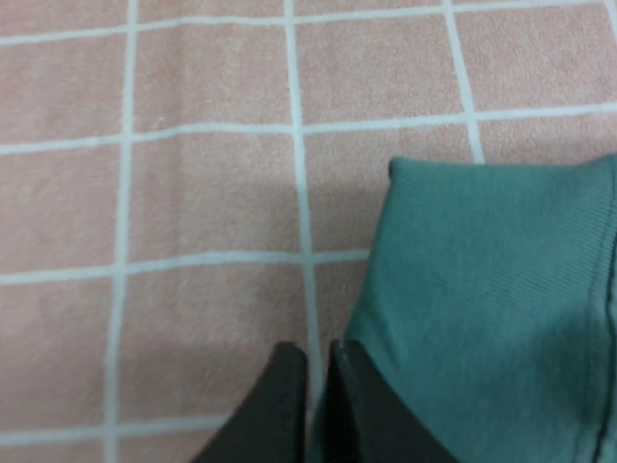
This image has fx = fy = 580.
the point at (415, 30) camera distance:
171mm
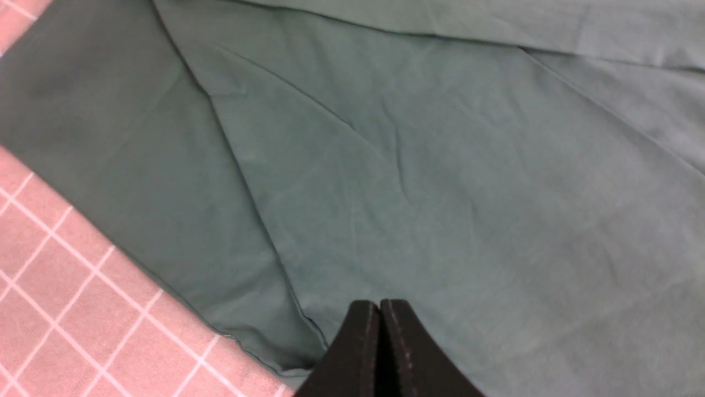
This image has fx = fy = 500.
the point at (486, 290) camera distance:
255mm
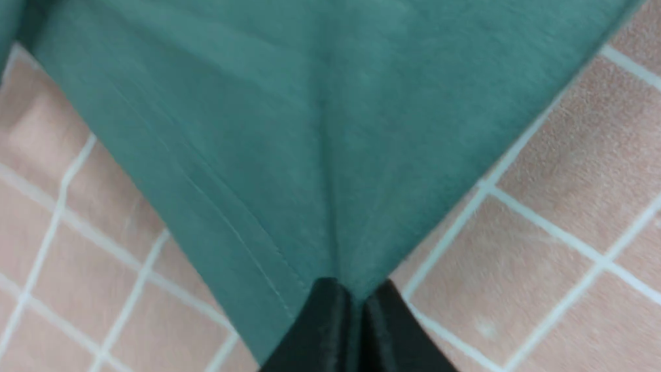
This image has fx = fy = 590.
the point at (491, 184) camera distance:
170mm
